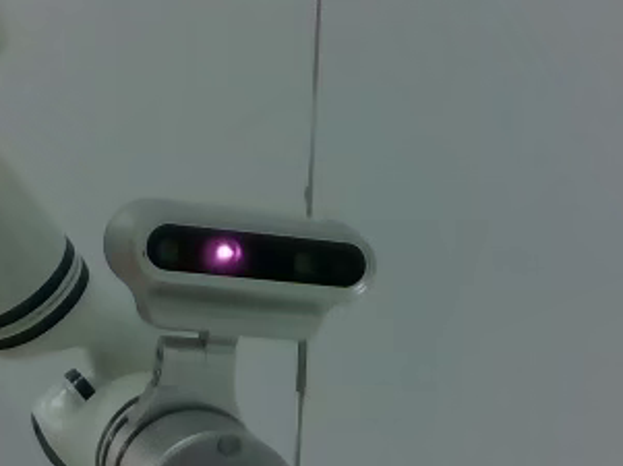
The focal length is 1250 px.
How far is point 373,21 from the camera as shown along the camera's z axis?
0.787m

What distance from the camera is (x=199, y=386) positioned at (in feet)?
1.626

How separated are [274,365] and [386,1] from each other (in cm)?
23.6

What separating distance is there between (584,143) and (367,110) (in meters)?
0.138

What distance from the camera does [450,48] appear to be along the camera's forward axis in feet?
2.601

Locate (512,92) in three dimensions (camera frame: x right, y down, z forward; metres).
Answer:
(0.124, -0.087, 0.798)

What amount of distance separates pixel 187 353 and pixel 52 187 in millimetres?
309

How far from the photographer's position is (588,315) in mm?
808

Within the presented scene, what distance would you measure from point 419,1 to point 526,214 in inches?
5.84

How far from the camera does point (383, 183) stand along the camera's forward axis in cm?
79.1

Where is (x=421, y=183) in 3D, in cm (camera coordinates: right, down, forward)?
(6.8, -3.1, 79.4)

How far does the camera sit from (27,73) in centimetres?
76.6

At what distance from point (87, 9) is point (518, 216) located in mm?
296

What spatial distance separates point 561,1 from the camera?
0.800 metres

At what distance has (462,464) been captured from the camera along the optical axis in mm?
803

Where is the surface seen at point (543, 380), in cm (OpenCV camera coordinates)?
(14.8, 9.4, 80.6)

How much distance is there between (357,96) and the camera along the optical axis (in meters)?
0.788

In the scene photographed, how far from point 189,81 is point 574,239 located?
0.857ft
